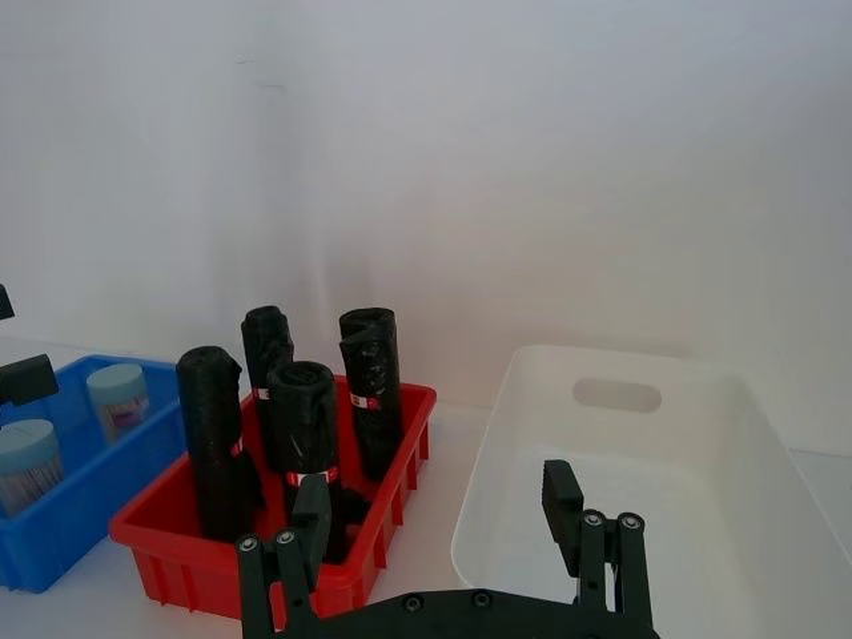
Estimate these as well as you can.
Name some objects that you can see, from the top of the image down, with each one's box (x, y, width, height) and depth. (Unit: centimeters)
black plastic bag roll: [241, 306, 53, 167]; 44.9 cm
black plastic bag roll: [339, 308, 64, 173]; 42.8 cm
black plastic bag roll: [177, 346, 87, 197]; 39.1 cm
white plastic bin: [451, 346, 401, 293]; 38.7 cm
blue plastic bin: [0, 355, 185, 237]; 36.8 cm
black plastic bag roll: [268, 362, 79, 201]; 33.3 cm
clear plastic jar: [87, 363, 62, 80]; 50.3 cm
red plastic bin: [110, 377, 327, 250]; 34.3 cm
clear plastic jar: [0, 419, 63, 98]; 41.6 cm

